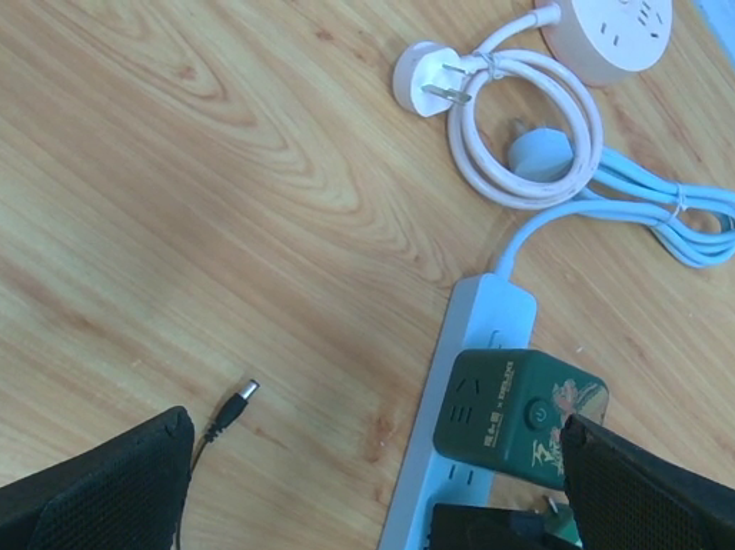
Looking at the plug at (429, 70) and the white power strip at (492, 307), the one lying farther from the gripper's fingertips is the plug.
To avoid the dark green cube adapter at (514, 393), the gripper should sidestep left.
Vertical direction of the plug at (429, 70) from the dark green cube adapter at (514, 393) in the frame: up
